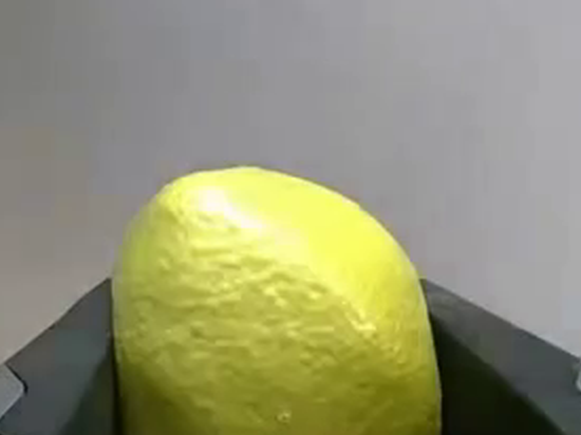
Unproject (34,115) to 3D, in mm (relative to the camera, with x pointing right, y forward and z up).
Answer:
(-68, 177, 27)

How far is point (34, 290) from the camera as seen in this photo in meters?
0.190

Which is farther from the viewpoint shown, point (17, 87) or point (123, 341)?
point (17, 87)

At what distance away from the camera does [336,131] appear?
0.215 m

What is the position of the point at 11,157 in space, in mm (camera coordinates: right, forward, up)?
(-75, 177, 16)

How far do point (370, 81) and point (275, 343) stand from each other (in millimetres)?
150

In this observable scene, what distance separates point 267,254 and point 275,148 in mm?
131

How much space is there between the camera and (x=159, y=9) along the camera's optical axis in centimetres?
18.2

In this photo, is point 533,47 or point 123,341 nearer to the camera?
point 123,341

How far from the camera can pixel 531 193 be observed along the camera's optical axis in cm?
25.2

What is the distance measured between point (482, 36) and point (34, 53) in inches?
5.48

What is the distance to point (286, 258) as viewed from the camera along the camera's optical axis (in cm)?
7.9

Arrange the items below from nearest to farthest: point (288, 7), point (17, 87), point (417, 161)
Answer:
point (17, 87), point (288, 7), point (417, 161)

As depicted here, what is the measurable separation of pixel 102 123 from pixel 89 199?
0.022 meters

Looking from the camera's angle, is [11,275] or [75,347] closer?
[75,347]

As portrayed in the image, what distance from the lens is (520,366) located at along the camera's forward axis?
0.077 meters

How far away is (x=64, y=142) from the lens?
0.597ft

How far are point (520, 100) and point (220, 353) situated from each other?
19.0 cm

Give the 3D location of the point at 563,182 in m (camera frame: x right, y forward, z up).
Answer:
(0.097, 0.256, 0.013)

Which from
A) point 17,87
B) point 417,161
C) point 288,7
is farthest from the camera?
point 417,161

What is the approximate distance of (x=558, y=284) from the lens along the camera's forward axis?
0.270 m

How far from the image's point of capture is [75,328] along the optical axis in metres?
0.084
